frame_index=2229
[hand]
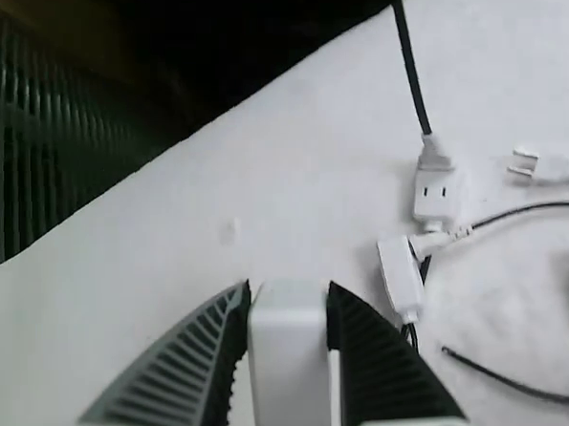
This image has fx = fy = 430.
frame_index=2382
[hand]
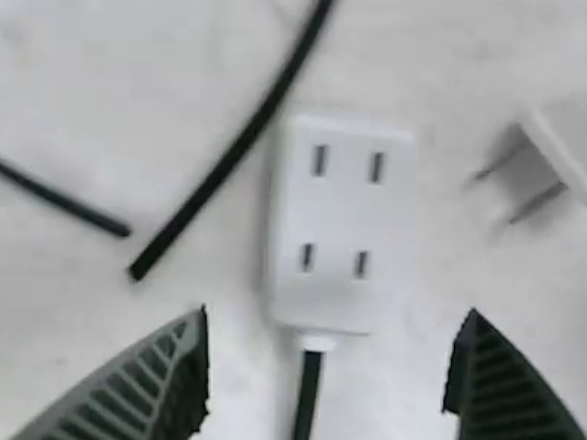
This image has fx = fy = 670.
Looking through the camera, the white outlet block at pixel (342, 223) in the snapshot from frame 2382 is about 15.7 cm away.
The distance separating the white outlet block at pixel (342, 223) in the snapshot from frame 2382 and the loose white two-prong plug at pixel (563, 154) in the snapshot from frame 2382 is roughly 4.9 cm.
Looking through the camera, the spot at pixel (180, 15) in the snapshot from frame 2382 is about 15.1 cm away.
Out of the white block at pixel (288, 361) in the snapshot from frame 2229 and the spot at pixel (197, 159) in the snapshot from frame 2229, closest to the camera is the white block at pixel (288, 361) in the snapshot from frame 2229.
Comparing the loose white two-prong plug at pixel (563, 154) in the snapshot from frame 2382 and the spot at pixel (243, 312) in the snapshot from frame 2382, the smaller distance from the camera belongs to the loose white two-prong plug at pixel (563, 154) in the snapshot from frame 2382.
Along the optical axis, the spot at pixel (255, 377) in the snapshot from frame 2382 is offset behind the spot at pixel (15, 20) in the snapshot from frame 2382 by 2.7 cm.
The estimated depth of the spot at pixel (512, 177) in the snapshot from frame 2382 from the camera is 16.2 cm.
